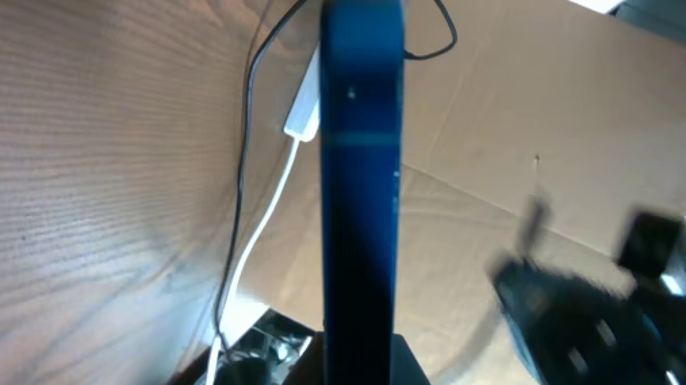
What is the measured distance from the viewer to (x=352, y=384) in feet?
0.211

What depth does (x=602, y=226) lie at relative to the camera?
840 millimetres

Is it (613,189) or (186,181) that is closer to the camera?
(186,181)

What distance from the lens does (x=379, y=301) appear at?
0.205 ft

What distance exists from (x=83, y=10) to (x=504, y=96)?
32.00 inches

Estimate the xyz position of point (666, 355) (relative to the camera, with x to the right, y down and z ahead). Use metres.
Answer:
(0.168, 0.085, 0.216)

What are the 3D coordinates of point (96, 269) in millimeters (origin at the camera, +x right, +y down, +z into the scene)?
(-150, 47, 273)

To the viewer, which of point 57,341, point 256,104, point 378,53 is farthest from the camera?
point 256,104

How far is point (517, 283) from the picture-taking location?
9.01 inches

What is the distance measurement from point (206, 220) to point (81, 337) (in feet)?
0.468

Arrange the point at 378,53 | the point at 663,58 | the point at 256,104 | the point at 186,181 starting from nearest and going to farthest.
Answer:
the point at 378,53 < the point at 186,181 < the point at 256,104 < the point at 663,58

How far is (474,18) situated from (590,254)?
52.5 cm

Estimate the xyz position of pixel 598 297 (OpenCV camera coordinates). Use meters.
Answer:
(0.137, 0.057, 0.227)

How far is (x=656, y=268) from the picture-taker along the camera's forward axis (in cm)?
24.5

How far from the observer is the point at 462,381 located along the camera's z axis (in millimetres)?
918

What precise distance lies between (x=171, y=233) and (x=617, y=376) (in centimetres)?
31.2

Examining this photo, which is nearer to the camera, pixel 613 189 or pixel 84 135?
pixel 84 135

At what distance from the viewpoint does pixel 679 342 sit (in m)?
0.226

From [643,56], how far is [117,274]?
3.076 ft

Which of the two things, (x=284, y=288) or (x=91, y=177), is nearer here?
(x=91, y=177)

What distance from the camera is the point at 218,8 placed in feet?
0.892

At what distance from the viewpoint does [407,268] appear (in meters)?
0.929

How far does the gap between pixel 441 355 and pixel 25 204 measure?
87.8 centimetres
